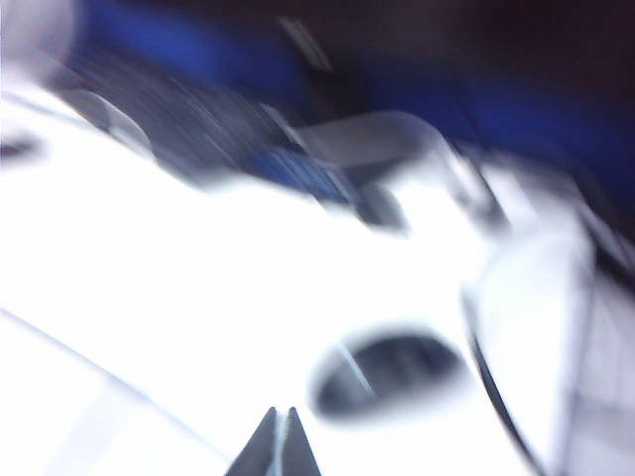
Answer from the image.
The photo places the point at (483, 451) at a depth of 0.283 m.
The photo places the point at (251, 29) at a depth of 0.511 m.
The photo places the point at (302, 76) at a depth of 0.528 m.
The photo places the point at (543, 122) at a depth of 0.463 m.
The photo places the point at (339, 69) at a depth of 0.491 m.
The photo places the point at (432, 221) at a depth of 0.444 m.
